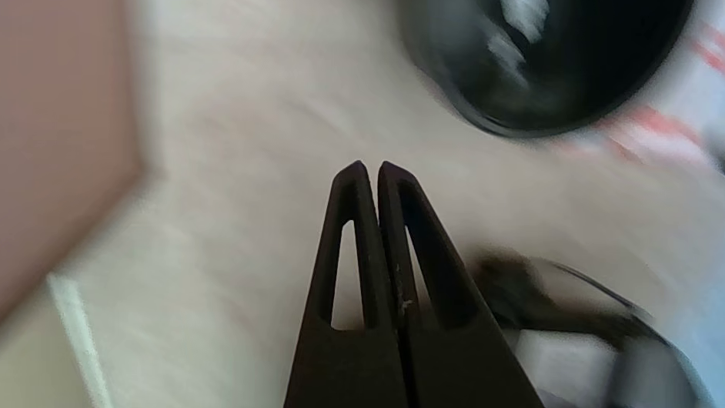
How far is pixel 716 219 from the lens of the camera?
0.840 meters

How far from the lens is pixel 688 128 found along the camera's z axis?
29.26 inches

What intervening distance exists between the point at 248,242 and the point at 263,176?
10.6cm

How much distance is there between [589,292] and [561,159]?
24.0cm

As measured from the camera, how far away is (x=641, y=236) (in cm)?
83.7

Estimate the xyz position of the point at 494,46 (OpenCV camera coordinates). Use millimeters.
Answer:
(174, -211, 682)

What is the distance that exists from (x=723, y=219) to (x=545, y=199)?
302mm

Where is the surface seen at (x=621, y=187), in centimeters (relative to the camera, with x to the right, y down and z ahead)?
(39.8, -2.6, 80.4)

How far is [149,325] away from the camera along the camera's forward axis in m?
0.779

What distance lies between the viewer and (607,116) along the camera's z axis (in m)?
0.478

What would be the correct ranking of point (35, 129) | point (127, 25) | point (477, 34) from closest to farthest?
point (35, 129), point (127, 25), point (477, 34)

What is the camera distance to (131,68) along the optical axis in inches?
22.34

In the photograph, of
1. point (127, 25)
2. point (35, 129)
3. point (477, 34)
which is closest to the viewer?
point (35, 129)

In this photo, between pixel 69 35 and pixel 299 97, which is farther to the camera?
pixel 299 97

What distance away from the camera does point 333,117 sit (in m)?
0.716

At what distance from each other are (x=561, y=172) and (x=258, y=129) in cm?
46.1

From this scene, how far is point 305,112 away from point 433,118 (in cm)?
18.5

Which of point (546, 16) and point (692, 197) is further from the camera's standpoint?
point (692, 197)

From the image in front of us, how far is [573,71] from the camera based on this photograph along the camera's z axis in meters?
0.599

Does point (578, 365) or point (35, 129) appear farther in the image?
point (578, 365)

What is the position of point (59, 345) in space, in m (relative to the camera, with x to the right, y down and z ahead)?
(-0.456, 0.212, 0.722)

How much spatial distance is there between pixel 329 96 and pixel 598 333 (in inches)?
17.60

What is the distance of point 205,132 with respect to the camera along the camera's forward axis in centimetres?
68.6
